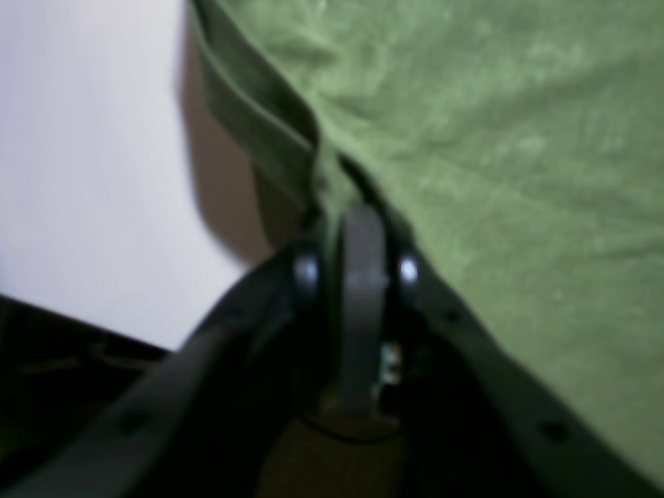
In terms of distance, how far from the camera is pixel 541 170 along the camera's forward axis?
16.0cm

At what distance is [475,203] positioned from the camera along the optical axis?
0.527ft

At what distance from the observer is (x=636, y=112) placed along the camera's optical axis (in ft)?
0.521

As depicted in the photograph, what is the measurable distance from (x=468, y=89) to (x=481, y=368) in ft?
0.359

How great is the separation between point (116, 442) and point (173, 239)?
0.337 ft

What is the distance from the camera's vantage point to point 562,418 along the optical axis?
0.066m

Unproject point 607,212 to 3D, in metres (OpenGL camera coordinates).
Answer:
(0.091, 0.012, -0.160)

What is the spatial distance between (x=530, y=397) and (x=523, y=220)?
0.338 ft

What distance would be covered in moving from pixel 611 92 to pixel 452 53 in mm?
53

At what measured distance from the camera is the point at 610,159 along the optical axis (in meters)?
0.159

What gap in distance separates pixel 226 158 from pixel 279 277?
72 mm

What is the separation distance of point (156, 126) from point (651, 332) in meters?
0.175

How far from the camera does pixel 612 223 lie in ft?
0.526

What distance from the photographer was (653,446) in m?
0.163

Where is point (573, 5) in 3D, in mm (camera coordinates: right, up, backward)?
(76, 77, -157)

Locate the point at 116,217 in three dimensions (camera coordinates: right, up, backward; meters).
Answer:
(-0.069, 0.010, -0.159)

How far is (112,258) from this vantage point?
160 millimetres

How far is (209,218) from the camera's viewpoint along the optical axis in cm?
15.8
